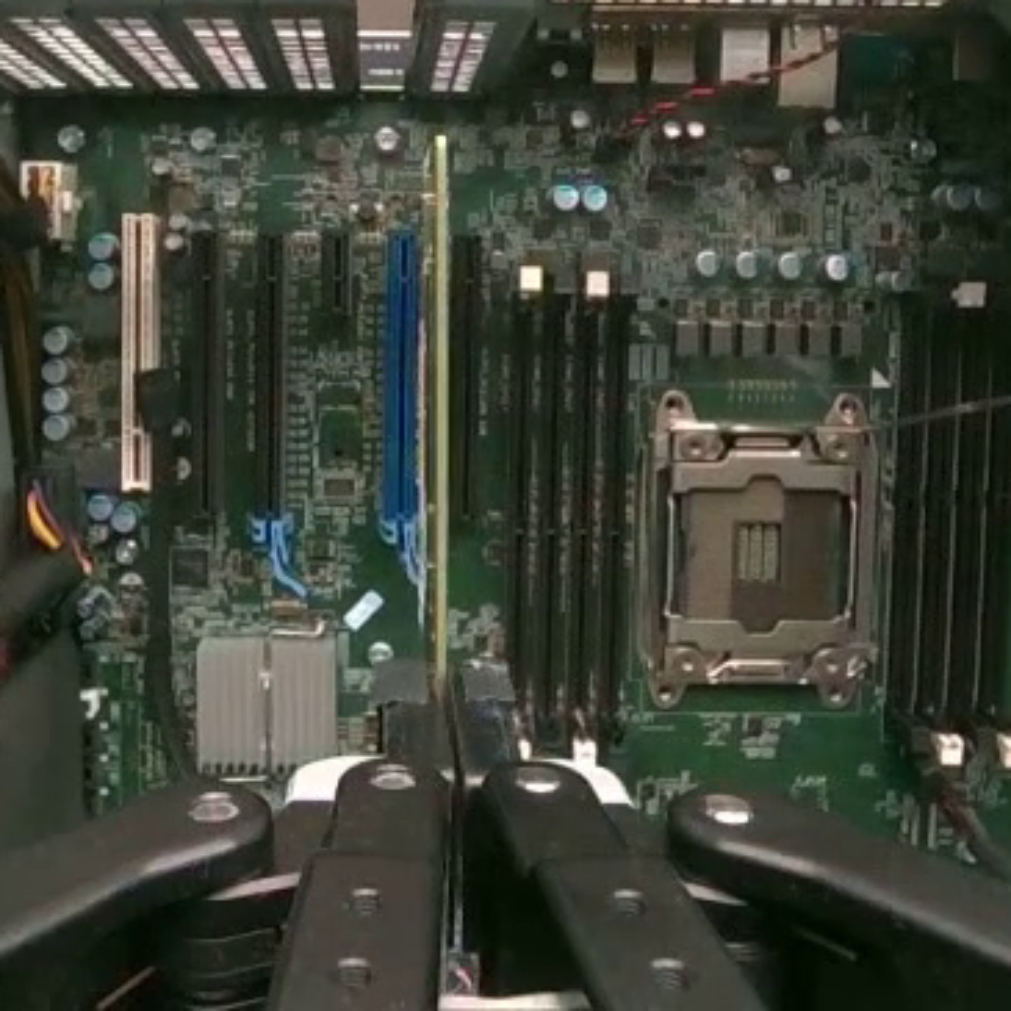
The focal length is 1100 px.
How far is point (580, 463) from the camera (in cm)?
34.8
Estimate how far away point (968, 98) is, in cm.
34.5
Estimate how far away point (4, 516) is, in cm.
33.7
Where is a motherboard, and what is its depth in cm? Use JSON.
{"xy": [619, 394], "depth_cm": 34.7}
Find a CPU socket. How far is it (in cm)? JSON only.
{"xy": [760, 511], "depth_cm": 34.8}
